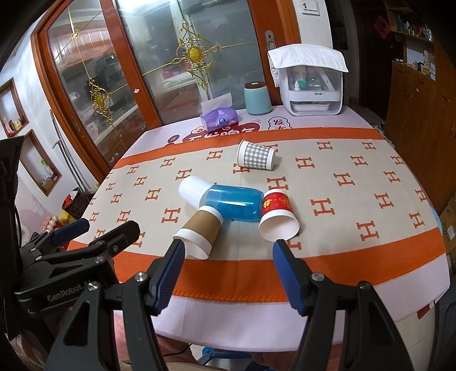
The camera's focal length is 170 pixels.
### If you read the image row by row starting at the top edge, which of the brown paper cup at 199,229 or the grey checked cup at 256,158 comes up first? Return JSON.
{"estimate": "the grey checked cup"}

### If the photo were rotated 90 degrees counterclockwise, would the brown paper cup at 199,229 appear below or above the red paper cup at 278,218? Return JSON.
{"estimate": "below"}

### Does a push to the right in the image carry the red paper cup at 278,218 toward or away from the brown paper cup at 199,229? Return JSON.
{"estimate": "away from"}

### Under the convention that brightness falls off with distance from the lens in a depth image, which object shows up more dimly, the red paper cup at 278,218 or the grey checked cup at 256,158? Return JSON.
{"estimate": "the grey checked cup"}

